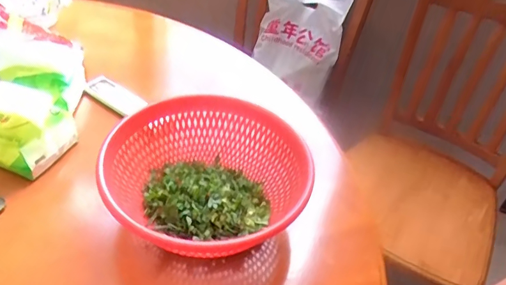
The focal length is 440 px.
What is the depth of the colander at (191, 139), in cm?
56.5
